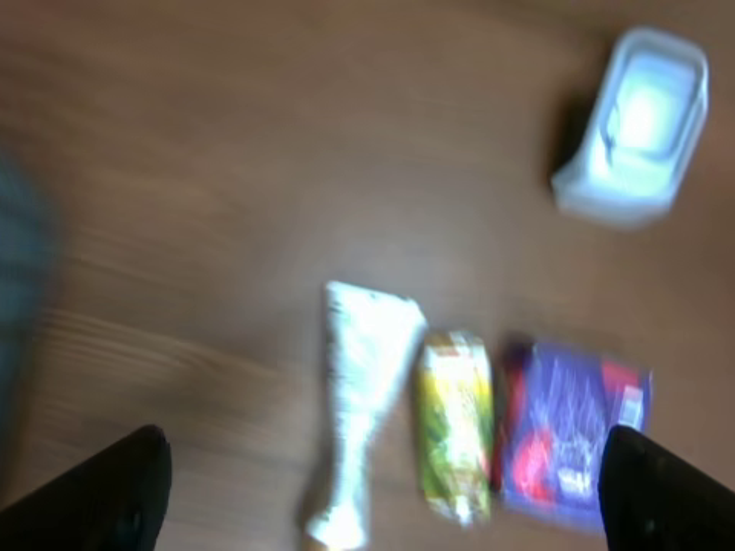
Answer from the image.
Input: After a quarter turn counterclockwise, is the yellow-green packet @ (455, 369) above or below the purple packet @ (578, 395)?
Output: below
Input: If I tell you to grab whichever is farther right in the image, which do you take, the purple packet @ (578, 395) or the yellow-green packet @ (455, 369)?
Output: the purple packet
